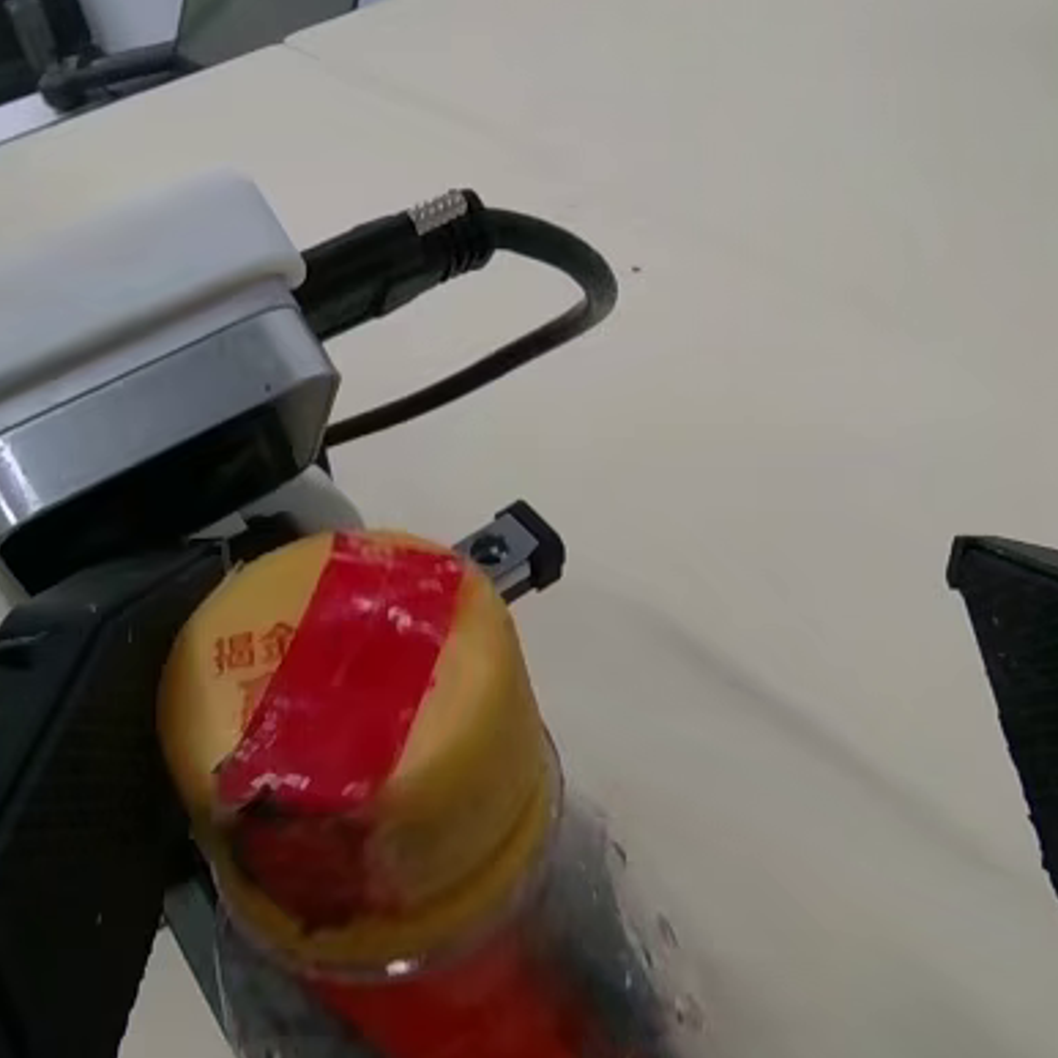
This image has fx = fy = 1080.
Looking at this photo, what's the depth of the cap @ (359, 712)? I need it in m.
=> 0.081 m
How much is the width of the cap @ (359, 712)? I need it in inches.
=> 1.1 in
